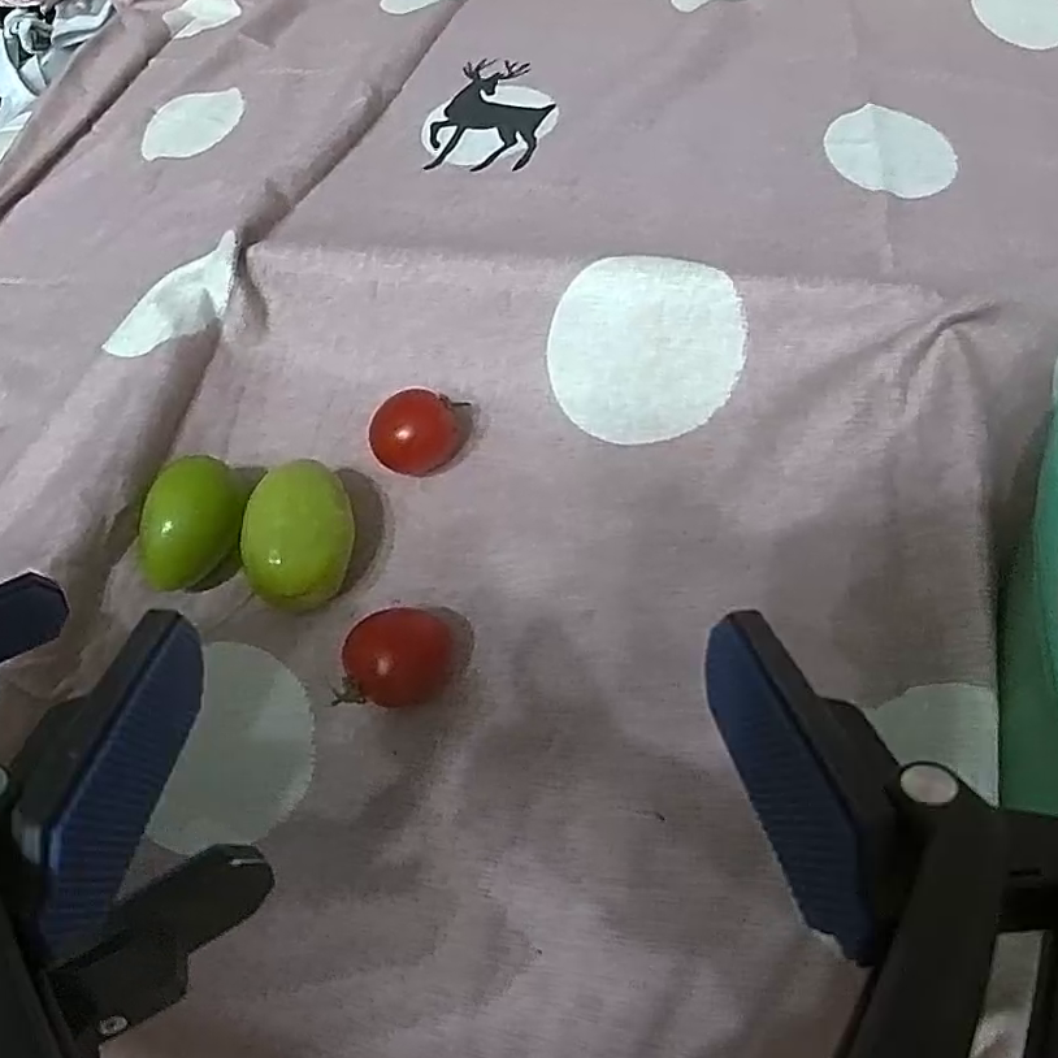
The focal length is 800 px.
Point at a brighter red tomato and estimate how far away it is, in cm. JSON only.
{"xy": [419, 429], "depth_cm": 25.8}
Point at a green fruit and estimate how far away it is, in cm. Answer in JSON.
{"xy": [296, 524], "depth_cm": 23.1}
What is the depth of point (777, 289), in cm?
25.4
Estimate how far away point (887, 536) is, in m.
0.204
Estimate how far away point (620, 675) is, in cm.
21.3
